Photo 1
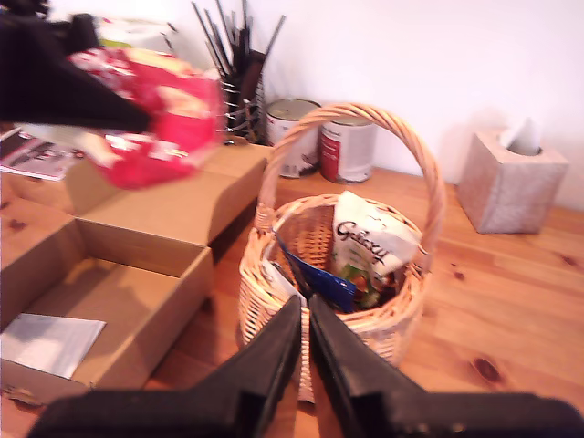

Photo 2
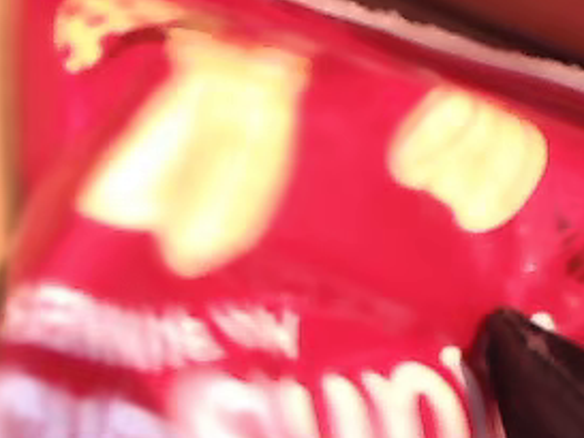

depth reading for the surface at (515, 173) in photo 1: 59.7 centimeters
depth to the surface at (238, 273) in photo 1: 56.9 centimeters
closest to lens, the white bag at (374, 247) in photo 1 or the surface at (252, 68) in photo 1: The white bag at (374, 247) in photo 1
